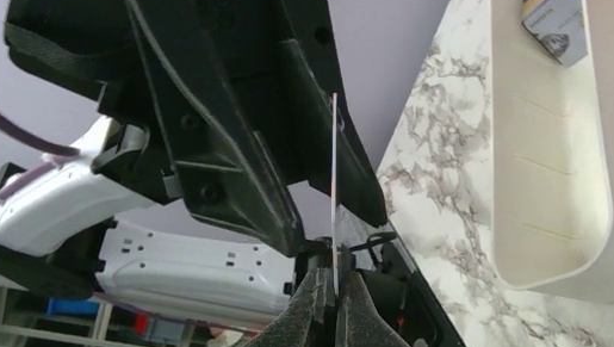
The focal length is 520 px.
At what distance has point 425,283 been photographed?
578 millimetres

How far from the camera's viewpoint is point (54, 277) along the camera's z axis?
0.500 m

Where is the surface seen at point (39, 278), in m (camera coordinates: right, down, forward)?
(-0.246, 0.098, 0.496)

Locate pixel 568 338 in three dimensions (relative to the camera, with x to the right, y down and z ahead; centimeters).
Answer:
(19.4, 12.2, 35.9)

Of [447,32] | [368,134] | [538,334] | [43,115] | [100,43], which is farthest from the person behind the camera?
[368,134]

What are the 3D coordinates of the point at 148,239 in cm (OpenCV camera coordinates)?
(-16.1, 6.8, 54.3)

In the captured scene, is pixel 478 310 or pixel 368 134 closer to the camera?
pixel 478 310

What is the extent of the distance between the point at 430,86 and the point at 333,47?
1.738ft

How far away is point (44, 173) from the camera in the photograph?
0.433 metres

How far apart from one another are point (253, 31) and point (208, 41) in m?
0.031

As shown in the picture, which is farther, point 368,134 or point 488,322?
point 368,134

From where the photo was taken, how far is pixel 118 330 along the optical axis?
2857 mm

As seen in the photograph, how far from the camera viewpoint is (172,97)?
21.1cm

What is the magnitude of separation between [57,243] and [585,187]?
448 mm

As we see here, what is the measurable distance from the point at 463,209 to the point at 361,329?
1.562 feet

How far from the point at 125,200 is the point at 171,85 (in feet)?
0.708

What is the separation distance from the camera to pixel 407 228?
0.659 meters

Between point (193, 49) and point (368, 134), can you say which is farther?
point (368, 134)

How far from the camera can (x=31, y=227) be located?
0.452 metres

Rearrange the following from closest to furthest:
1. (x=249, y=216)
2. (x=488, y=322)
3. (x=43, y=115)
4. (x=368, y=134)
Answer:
(x=249, y=216), (x=488, y=322), (x=43, y=115), (x=368, y=134)

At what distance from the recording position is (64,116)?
76.1 cm

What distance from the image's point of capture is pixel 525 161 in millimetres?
385

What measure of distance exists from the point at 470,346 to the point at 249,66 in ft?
1.197
